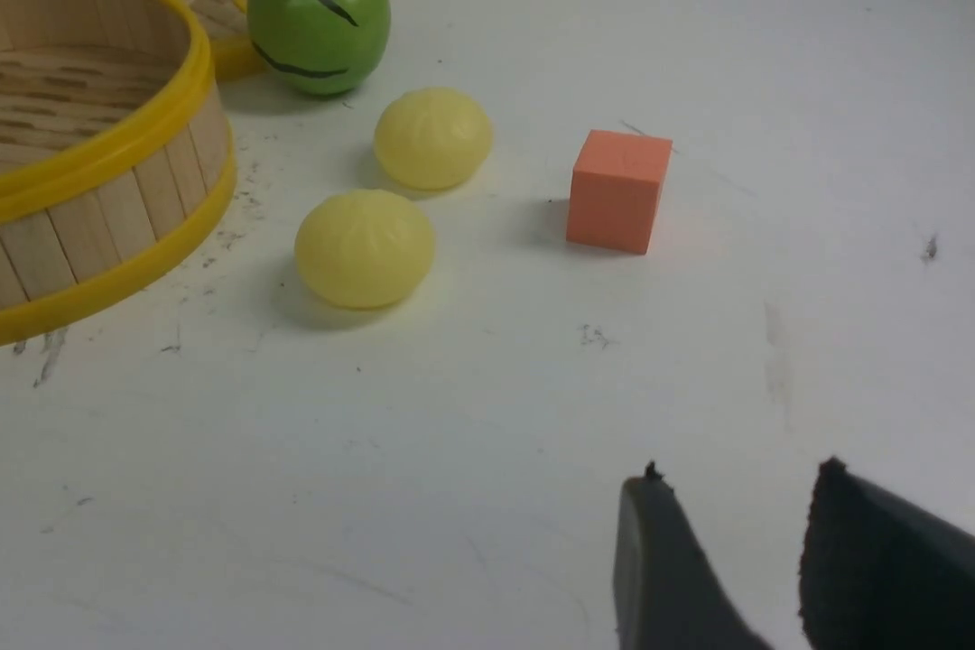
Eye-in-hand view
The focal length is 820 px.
The matte orange cube @ (x=619, y=191) and the glossy green striped ball @ (x=319, y=40): which of them is farther from the lens? Reply in plain English. Answer: The glossy green striped ball is further away.
What gripper opening do I need for the matte orange cube @ (x=619, y=191) (cm)? Reply in plain English. Answer: I'd estimate 3.5 cm.
How far off is the steamer basket @ (x=48, y=236) from whoever took this picture (cm)? Reply in plain English. Answer: Maybe 30.0 cm.
Determine the distance from the matte orange cube @ (x=619, y=191) to the glossy green striped ball @ (x=319, y=40). [cm] Reply in plain English. Answer: Around 17.9 cm, point to point.
